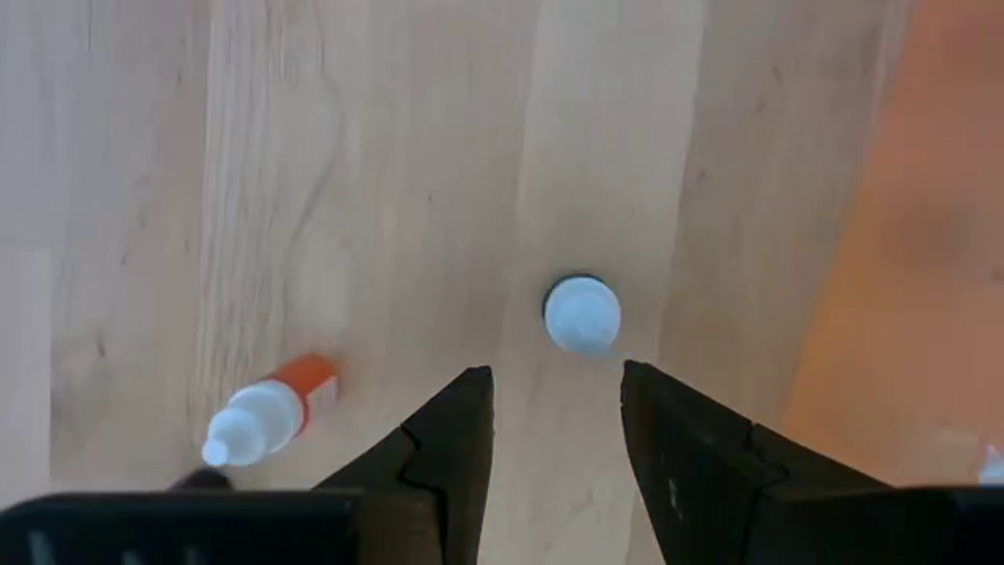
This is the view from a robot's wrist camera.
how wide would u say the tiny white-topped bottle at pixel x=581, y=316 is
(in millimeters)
20 millimeters
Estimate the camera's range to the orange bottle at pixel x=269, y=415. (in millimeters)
119 millimeters
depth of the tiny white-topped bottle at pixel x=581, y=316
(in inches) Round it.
5 inches
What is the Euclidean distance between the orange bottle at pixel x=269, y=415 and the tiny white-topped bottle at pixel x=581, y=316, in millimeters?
79 millimeters
